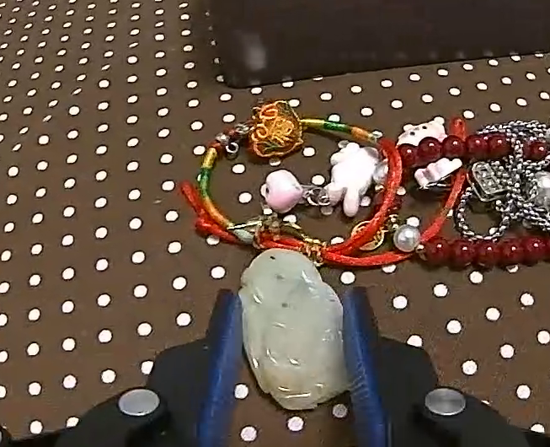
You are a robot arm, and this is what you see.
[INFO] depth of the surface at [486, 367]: 125 mm
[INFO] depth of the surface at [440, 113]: 176 mm
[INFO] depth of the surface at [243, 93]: 190 mm
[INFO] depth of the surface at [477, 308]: 135 mm
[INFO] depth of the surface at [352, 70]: 191 mm
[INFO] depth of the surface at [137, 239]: 158 mm
